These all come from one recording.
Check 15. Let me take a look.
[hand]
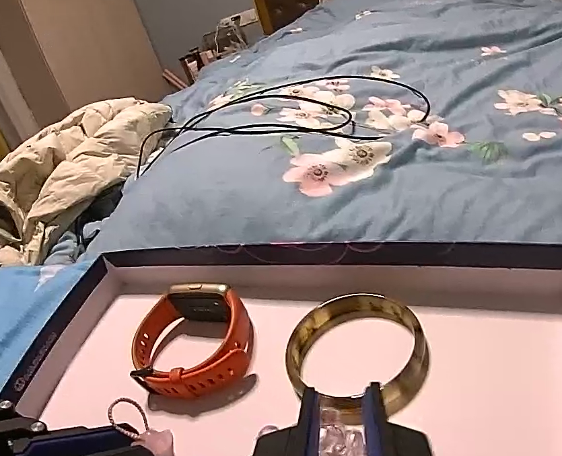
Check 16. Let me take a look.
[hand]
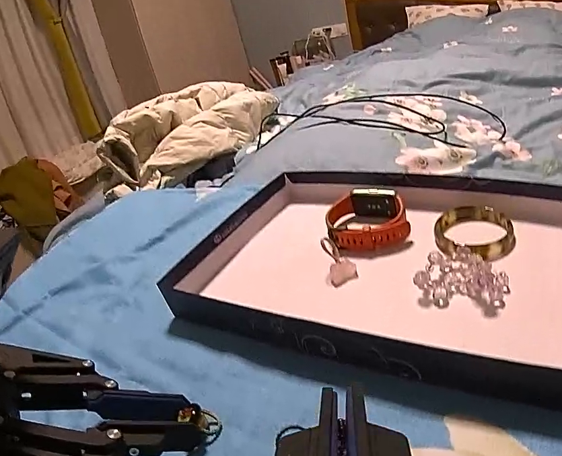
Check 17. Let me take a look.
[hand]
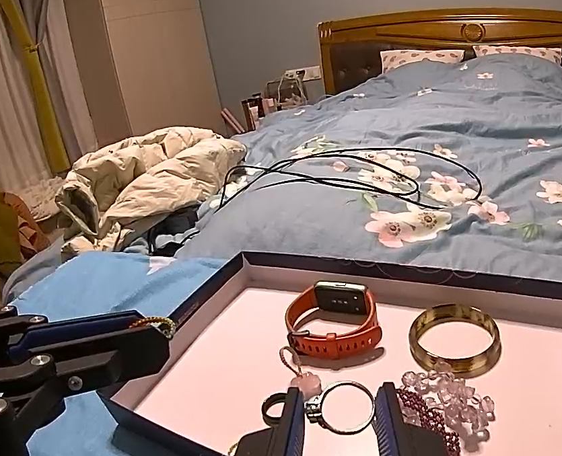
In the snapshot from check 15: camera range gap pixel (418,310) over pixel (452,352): 2.5 cm.
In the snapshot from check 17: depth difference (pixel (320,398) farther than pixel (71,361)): 11.0 cm.
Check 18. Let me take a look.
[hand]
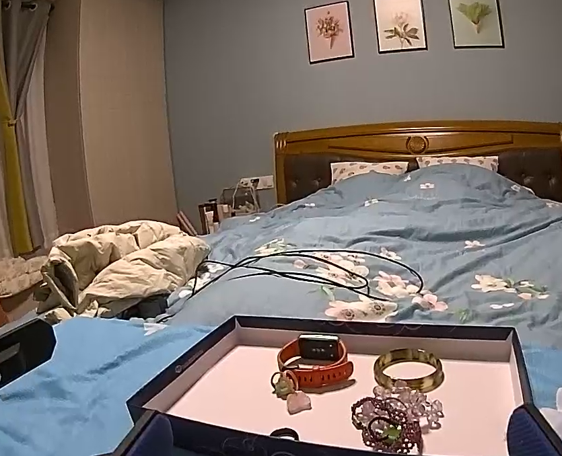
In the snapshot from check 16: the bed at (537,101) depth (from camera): 87.1 cm.
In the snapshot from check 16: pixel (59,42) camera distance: 221.1 cm.
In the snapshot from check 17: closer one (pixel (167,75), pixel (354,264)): Pixel (354,264).
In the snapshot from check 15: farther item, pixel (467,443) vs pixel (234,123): Pixel (234,123).
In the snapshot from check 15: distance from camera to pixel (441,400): 14.4 cm.
